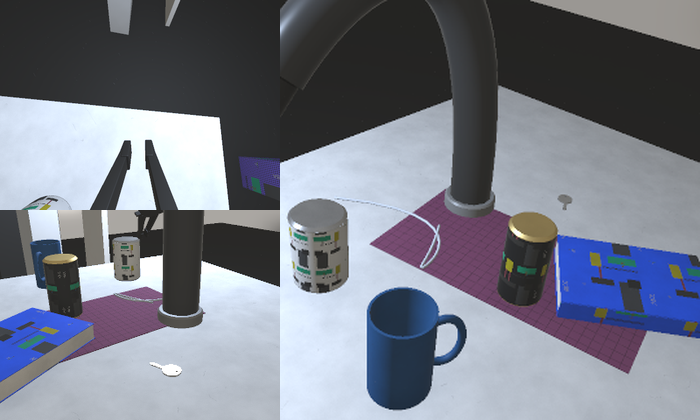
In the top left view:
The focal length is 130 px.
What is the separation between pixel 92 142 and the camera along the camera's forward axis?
8.77 inches

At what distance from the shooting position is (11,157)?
20.1 centimetres

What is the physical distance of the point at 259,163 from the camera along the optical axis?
0.788 meters

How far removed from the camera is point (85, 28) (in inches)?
41.06

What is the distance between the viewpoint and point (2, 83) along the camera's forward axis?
0.843m

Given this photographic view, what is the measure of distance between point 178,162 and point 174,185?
39 mm

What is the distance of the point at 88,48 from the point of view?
999 millimetres

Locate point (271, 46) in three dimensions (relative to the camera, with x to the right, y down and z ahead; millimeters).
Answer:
(1397, -617, 1313)

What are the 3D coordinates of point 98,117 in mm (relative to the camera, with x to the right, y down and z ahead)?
(-77, 22, 236)

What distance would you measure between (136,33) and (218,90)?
0.862 metres

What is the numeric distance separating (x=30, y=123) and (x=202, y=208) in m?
0.327

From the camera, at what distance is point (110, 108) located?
0.797 ft

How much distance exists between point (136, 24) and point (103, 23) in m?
0.285

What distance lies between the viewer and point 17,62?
2.933ft

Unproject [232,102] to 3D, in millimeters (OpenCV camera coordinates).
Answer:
(778, -22, 1057)

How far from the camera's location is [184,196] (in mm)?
220
